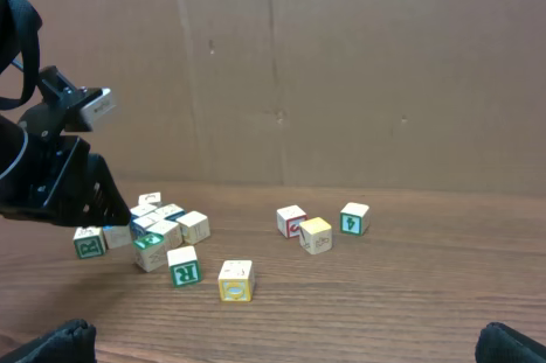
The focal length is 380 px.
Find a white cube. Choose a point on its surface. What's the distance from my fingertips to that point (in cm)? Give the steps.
Where the fingertips would meet: pixel (295, 340), depth ≈ 9.5 cm
White cube: pixel (194, 221), depth ≈ 48.4 cm
Forward = object depth - fingertip depth = 48.4 - 9.5 = 38.9 cm
Right of the fingertips ≈ -12.9 cm
Down from the fingertips ≈ -1.0 cm
Straight-line distance = sqrt(forward^2 + right^2 + down^2) = sqrt(38.9^2 + (-12.9)^2 + (-1.0)^2) = 41.0 cm
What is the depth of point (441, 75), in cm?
52.8
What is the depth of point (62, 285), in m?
0.423
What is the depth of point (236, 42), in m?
0.567
